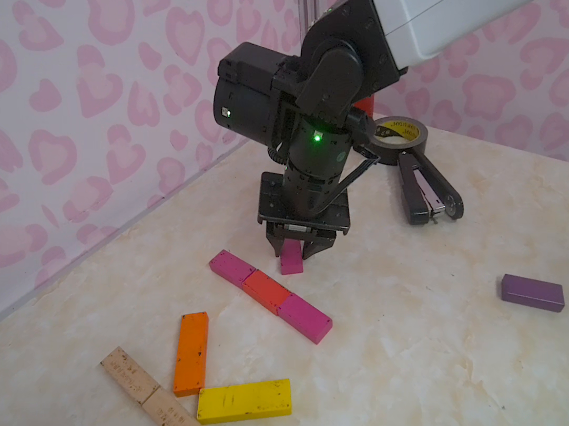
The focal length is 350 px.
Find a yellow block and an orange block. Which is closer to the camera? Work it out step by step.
Yellow block: pixel (251, 401), depth: about 34.2 cm
Orange block: pixel (191, 349), depth: about 38.5 cm
Compare the depths: 34.2 < 38.5
Closer: yellow block
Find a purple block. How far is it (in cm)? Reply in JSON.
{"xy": [528, 292], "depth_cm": 39.6}
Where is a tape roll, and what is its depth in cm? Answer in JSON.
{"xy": [402, 134], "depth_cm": 63.5}
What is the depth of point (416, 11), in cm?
20.7
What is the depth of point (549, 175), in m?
0.551
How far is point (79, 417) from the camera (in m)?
0.360
